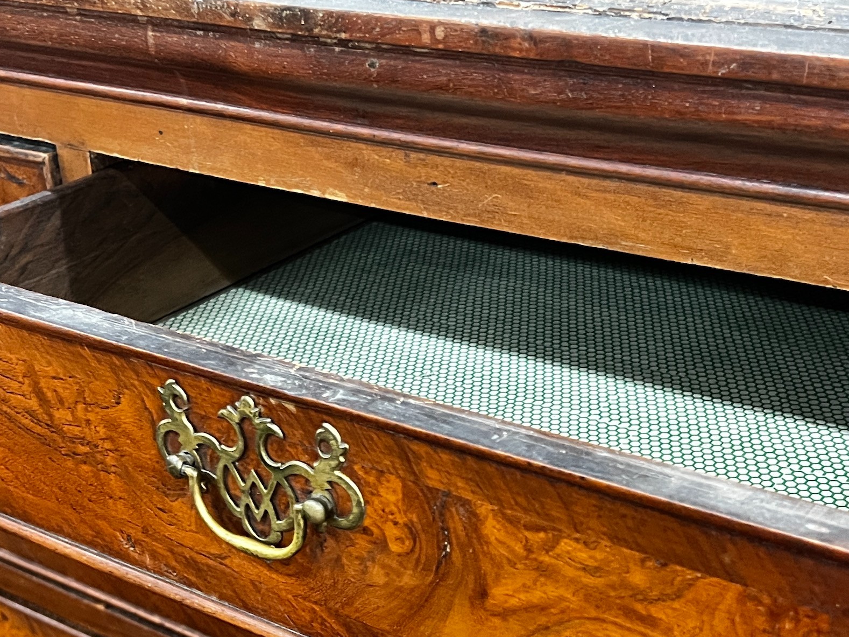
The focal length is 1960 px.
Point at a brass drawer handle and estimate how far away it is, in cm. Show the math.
Location: (259, 483)
Edges: (158, 425), (355, 527)
Size in pixels = sqrt((355 - 158)^2 + (527 - 425)^2) = 222 px
True size ≈ 8.5 cm
Depth = focal length * true size / size in pixels = 1960 * 8.5 / 222 = 75.0 cm
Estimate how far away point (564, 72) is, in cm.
71.4
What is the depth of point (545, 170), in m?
0.75
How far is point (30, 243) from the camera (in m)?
0.90
